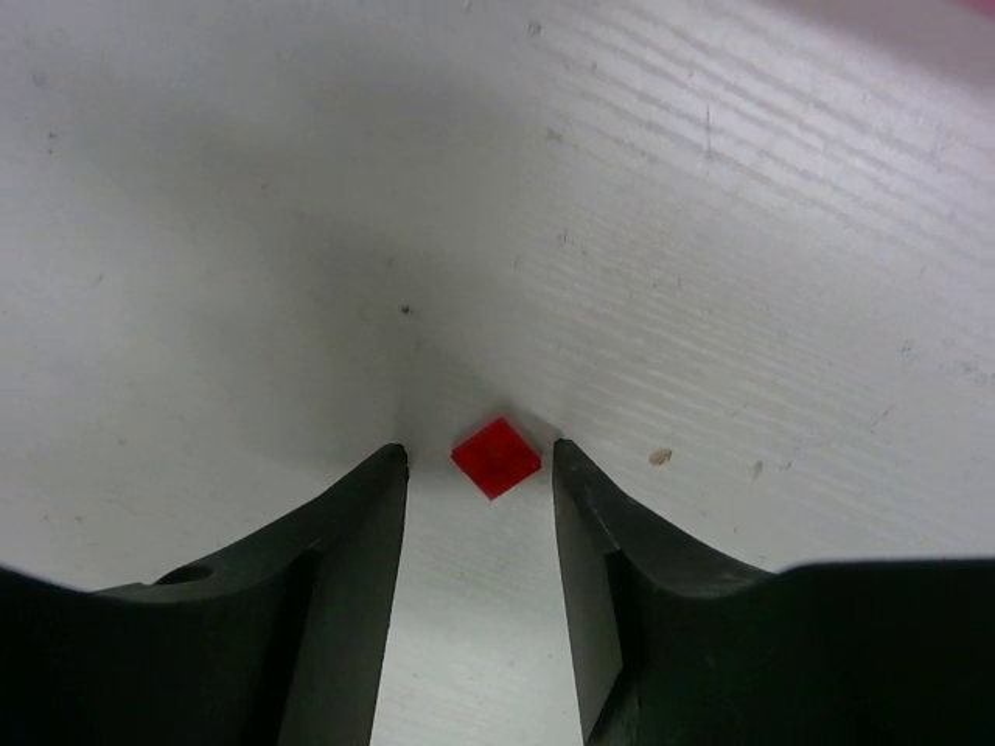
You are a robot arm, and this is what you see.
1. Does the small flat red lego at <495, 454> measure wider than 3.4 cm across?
no
